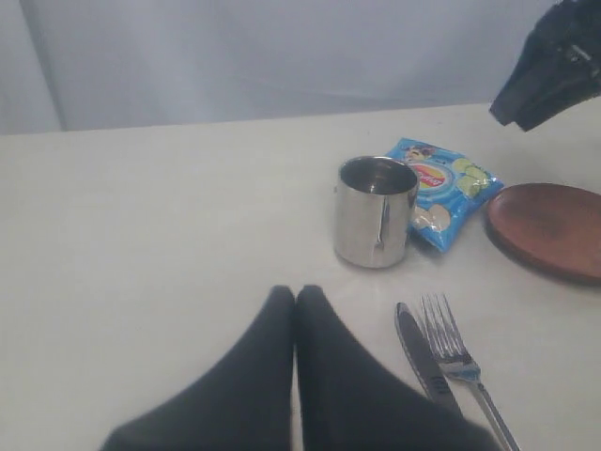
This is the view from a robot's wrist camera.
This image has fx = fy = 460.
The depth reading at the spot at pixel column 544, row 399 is 29.5 cm.
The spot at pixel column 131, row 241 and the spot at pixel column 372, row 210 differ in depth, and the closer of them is the spot at pixel column 372, row 210.
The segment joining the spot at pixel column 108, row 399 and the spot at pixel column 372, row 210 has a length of 22.2 cm.
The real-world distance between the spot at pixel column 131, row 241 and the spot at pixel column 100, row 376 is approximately 15.0 cm.
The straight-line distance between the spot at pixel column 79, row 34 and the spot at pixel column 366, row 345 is 79.7 cm.
